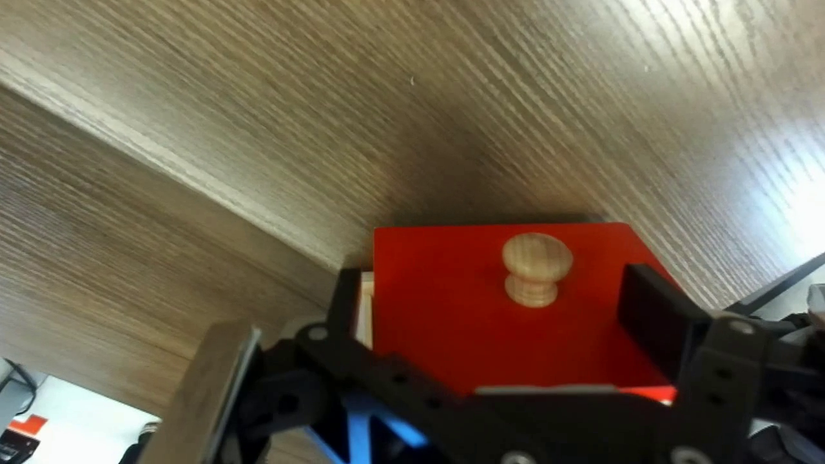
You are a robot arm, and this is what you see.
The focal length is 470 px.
1. How wide must the gripper open to fit around the pale round wooden knob?
2.2 centimetres
2. Compute the depth of the pale round wooden knob in camera coordinates.
[a] 10.1 centimetres
[b] 6.2 centimetres
[c] 16.5 centimetres
[d] 27.0 centimetres
c
